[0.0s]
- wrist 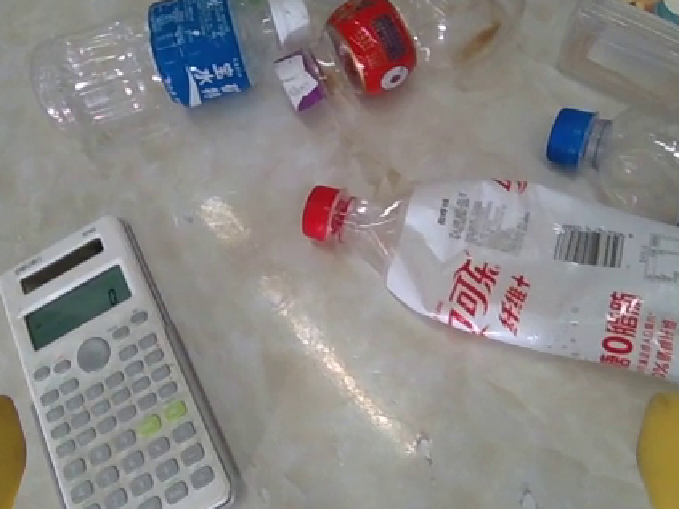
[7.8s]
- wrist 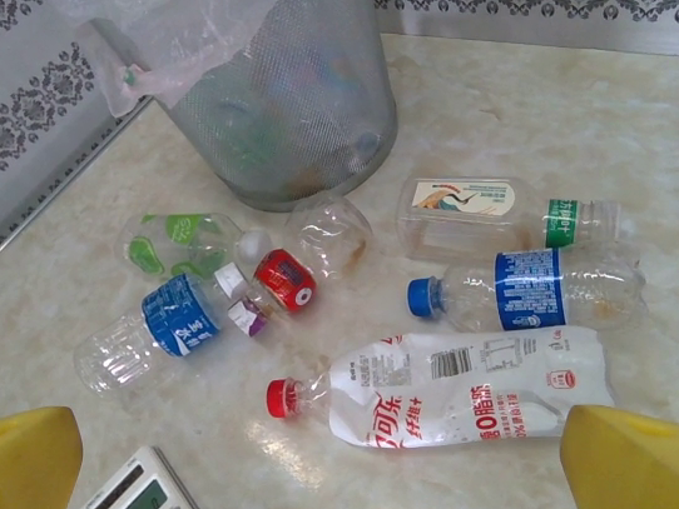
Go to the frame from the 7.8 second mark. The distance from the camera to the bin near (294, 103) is 41.2 cm.
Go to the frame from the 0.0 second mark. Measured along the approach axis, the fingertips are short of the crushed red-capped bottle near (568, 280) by 17.4 cm.
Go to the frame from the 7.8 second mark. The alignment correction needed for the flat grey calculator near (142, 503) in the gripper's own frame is 13.4 cm left and 26.9 cm down.
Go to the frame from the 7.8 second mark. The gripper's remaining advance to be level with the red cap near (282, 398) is 21.3 cm.
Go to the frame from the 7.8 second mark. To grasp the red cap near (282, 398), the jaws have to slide left.
